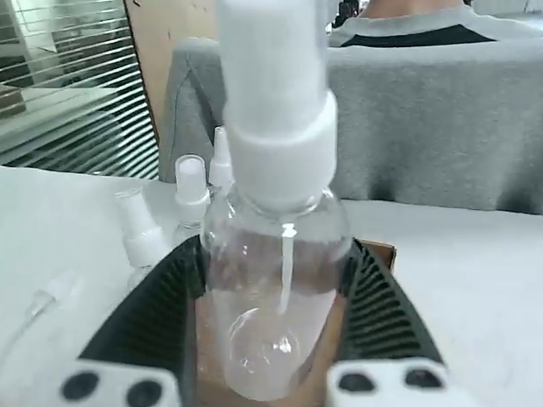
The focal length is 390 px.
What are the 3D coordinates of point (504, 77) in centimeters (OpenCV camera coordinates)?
(20.0, -10.9, 33.9)

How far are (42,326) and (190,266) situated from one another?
0.304 metres

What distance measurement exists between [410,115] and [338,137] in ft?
0.237

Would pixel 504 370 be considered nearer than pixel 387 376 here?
No

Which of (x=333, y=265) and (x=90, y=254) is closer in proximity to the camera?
(x=333, y=265)

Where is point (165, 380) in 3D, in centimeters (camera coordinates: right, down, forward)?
(-2.0, 3.3, 7.4)

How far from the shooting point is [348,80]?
0.371 m

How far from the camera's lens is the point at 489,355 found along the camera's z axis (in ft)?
0.929

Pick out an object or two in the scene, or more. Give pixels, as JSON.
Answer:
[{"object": "clear bottle", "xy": [272, 336]}]

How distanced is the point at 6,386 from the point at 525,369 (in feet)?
1.237

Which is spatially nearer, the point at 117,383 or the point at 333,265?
the point at 117,383

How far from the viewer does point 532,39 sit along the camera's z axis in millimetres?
340

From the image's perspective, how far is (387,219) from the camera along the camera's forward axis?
45.6 cm

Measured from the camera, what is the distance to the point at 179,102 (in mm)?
470

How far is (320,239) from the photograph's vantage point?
0.370 ft

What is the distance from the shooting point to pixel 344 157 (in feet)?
1.388

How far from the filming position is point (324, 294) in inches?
4.90

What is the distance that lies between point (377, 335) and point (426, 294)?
0.281 meters
